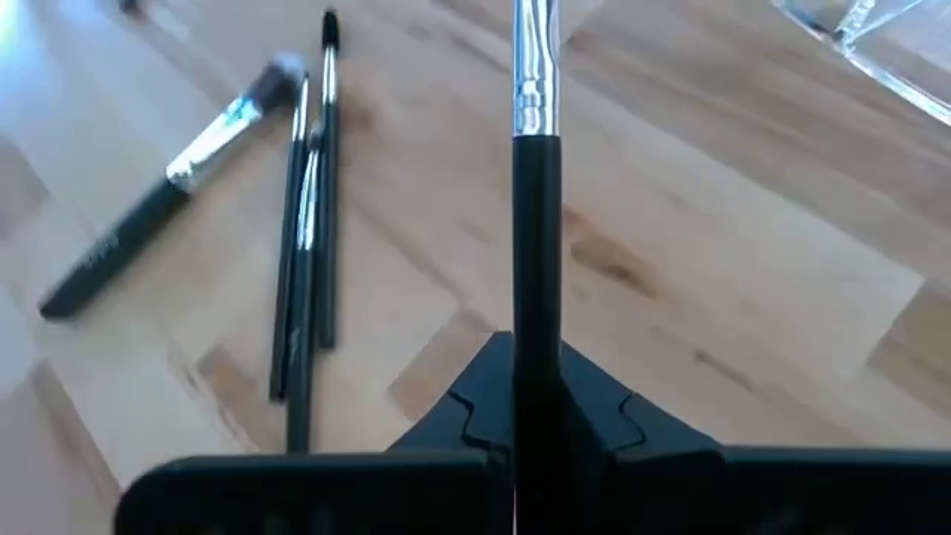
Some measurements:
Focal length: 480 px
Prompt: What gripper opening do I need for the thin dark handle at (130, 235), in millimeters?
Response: ~14 millimetres

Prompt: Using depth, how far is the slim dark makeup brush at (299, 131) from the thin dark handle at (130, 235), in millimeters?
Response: ~81 millimetres

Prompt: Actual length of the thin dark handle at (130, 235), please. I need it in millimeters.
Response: ~73 millimetres

